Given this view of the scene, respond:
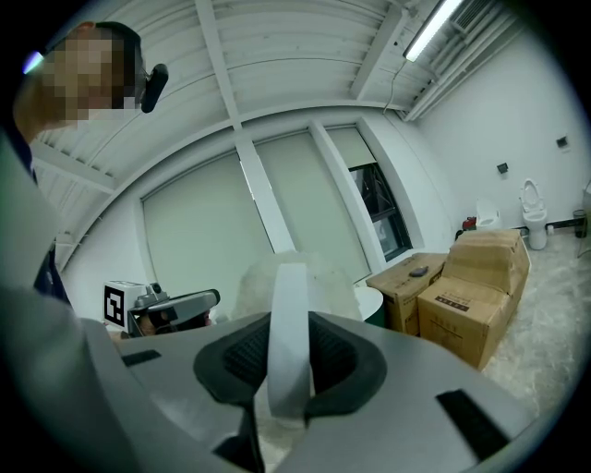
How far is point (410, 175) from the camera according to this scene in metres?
1.549

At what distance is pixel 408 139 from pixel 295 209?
7.542 feet

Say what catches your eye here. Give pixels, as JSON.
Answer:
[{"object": "printed label", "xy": [452, 303]}, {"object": "cardboard box", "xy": [476, 319]}]

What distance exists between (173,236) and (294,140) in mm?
1926

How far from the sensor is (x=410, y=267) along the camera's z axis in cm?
103.6

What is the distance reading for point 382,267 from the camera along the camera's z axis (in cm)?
139.7

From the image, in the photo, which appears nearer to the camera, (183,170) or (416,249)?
(183,170)

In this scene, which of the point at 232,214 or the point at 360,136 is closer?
the point at 232,214

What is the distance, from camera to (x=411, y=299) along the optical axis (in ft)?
2.504

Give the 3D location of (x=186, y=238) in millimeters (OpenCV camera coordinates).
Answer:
(-1277, -15, 1385)

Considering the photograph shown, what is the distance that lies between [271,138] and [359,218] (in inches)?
58.14

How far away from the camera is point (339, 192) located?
1.604 meters

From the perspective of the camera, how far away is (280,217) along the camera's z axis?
134.5 centimetres

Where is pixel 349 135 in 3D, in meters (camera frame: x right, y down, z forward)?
(0.796, -1.558, 1.721)

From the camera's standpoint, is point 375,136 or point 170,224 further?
point 375,136

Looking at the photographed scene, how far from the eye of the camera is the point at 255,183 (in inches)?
53.01

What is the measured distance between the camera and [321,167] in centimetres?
160.6

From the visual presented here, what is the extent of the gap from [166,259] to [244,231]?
42.05 inches
